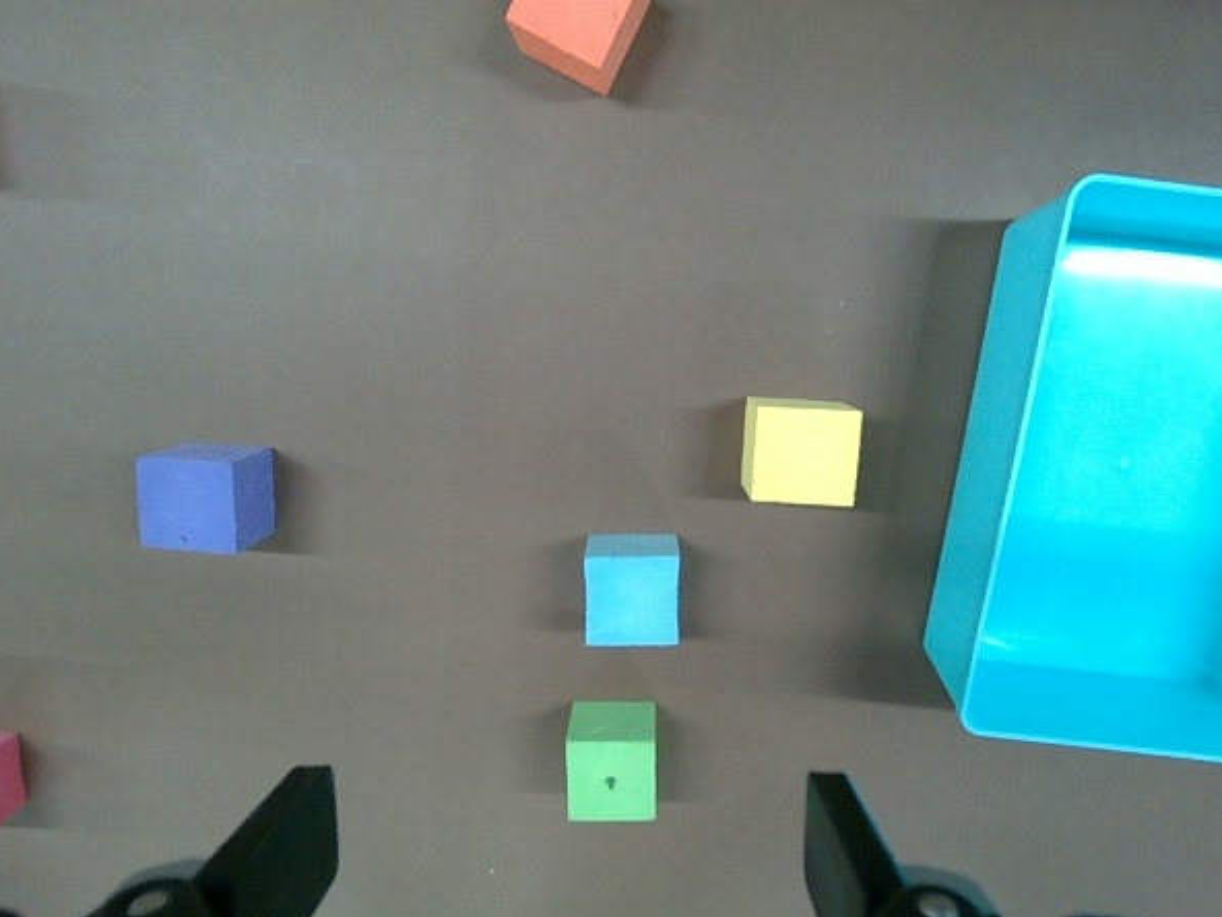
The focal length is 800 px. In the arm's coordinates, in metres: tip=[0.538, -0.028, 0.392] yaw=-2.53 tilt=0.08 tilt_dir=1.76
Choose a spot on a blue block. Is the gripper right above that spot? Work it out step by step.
Blue block: pixel (632, 568)
Spot straight below the gripper: (627, 478)
Error right in the picture ≈ 0.004 m
Error up in the picture ≈ -0.048 m
Picture right, in the arm's axes = (cos(yaw), sin(yaw)) = (cos(-2.53), sin(-2.53)) = (-0.819, -0.574)
Picture up, in the arm's axes = (-sin(yaw), cos(yaw)) = (0.574, -0.819)
Move = error right * picture right + error up * picture up = 0.004 * (-0.819, -0.574) + (-0.048) * (0.574, -0.819) = (-0.031, 0.037) m
New position = tip + move = (0.538, -0.028) + (-0.031, 0.037) = (0.507, 0.009) m
Length of the move = sqrt((-0.031)^2 + 0.037^2) = 0.048 m
Lined up (within 0.02 m)? 0.048 >= 0.02, so no
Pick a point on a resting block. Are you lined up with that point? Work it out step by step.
Resting block: pixel (205, 494)
Spot straight below the gripper: (627, 478)
Error right in the picture ≈ -0.264 m
Error up in the picture ≈ 0.001 m
Picture right, in the arm's axes = (cos(yaw), sin(yaw)) = (cos(-2.53), sin(-2.53)) = (-0.819, -0.574)
Picture up, in the arm's axes = (-sin(yaw), cos(yaw)) = (0.574, -0.819)
Move = error right * picture right + error up * picture up = -0.264 * (-0.819, -0.574) + 0.001 * (0.574, -0.819) = (0.217, 0.151) m
New position = tip + move = (0.538, -0.028) + (0.217, 0.151) = (0.755, 0.123) m
Length of the move = sqrt(0.217^2 + 0.151^2) = 0.264 m
Lined up (within 0.02 m)? 0.264 >= 0.02, so no
